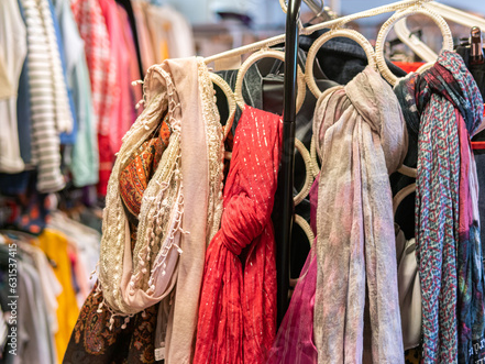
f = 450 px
(1) Depth reading at the cream lace scarf near (160, 194) (millimetres)?
Solution: 605 mm.
(2) Which is farther out, the spot at pixel (252, 278) or the spot at pixel (342, 64)?
Solution: The spot at pixel (342, 64).
(3) Could you estimate how far the spot at pixel (364, 249) is from the camera (millimetres)?
Solution: 526 mm.
(4) Give me the depth of the spot at pixel (283, 153). (Unit: millimetres)
Solution: 583 mm.
(5) how far the spot at pixel (252, 278) from the cream lace scarf near (160, 194)
(Unit: millimetres)
Solution: 166 mm.
(6) what's the real distance the spot at pixel (283, 153) to the spot at pixel (364, 249)
(Unit: millimetres)
Solution: 158 mm.
